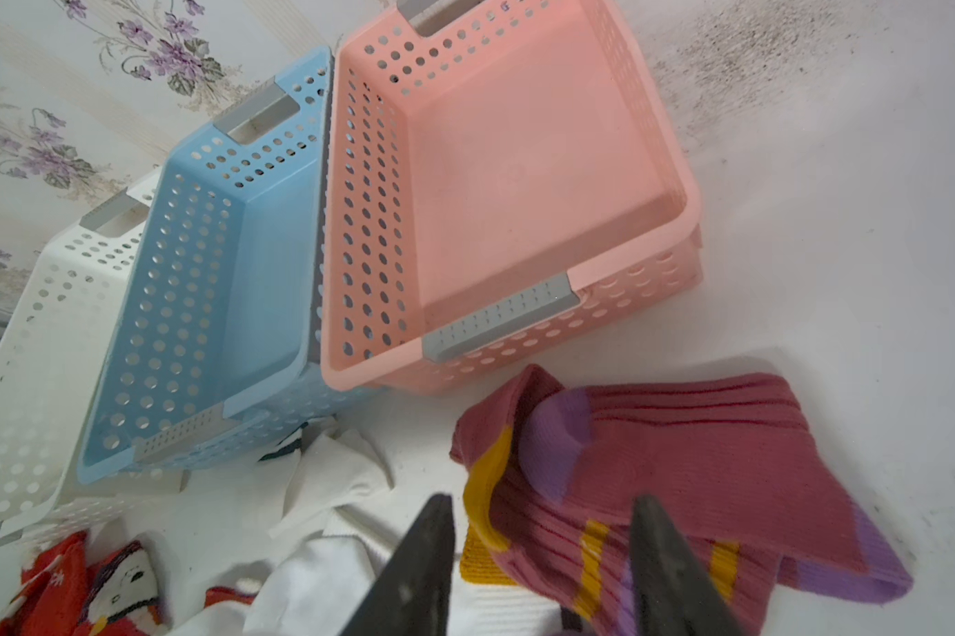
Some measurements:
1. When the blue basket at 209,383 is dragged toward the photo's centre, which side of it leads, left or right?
right
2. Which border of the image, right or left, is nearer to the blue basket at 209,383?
left
